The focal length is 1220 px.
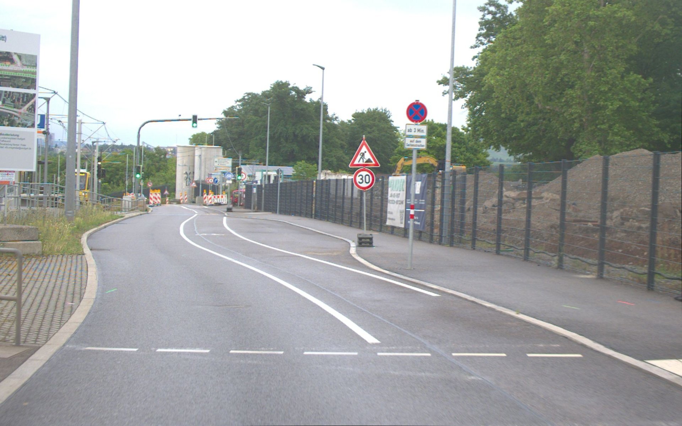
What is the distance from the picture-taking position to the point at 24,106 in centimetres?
2641

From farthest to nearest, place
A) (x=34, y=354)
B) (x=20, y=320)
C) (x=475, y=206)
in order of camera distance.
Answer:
(x=475, y=206) → (x=20, y=320) → (x=34, y=354)

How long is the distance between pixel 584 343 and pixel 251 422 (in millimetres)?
5071

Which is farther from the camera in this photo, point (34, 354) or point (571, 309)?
point (571, 309)

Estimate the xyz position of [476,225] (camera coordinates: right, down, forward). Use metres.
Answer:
(3.64, 0.45, 32.27)

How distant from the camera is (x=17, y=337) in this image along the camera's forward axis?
11.9 metres

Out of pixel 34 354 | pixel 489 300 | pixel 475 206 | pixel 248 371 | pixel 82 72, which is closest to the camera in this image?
pixel 248 371

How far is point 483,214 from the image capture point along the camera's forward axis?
3083 centimetres

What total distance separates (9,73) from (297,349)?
641 inches

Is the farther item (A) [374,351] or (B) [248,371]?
(A) [374,351]

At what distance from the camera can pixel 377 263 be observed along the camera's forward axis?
24.9m

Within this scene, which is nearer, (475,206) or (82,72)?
(475,206)

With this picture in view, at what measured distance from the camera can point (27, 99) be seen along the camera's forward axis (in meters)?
26.4

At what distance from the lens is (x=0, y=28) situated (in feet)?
84.6

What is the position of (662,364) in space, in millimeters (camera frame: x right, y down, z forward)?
(2827, 1350, 10607)

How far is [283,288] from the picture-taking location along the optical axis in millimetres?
18891

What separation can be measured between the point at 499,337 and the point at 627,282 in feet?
26.4

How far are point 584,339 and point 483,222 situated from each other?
1868cm

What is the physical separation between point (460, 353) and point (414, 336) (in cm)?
131

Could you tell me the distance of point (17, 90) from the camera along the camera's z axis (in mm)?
26190

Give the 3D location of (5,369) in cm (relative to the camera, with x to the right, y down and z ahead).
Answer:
(-277, 132, 1009)

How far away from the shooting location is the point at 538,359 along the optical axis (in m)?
11.2

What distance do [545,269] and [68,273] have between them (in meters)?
8.81
